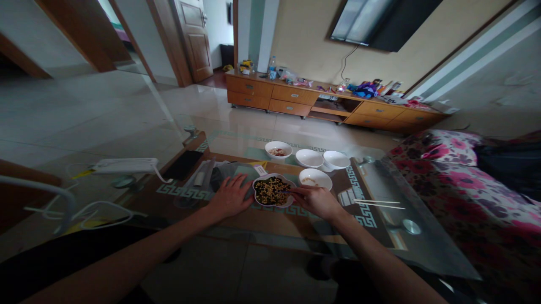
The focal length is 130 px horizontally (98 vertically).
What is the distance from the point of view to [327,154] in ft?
1.955

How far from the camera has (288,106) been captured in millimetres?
1616

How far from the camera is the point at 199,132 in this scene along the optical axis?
0.758 metres

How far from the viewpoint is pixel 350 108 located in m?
1.866

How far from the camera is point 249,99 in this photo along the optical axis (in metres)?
1.586

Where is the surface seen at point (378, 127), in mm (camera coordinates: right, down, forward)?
(1608, -479, 1926)

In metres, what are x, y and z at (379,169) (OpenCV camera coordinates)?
(1.079, 0.213, 1.278)

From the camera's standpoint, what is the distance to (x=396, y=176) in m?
1.094

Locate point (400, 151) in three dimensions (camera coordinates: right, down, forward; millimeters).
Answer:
(1137, -18, 1127)

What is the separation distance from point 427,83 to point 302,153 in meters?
2.380

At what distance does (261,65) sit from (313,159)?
1740mm

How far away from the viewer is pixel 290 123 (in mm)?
1899

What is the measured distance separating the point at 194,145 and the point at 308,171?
0.601 meters

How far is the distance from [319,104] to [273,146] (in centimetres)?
164.2

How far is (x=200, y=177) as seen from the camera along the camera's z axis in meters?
0.765

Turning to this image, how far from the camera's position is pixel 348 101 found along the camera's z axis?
1.908 m
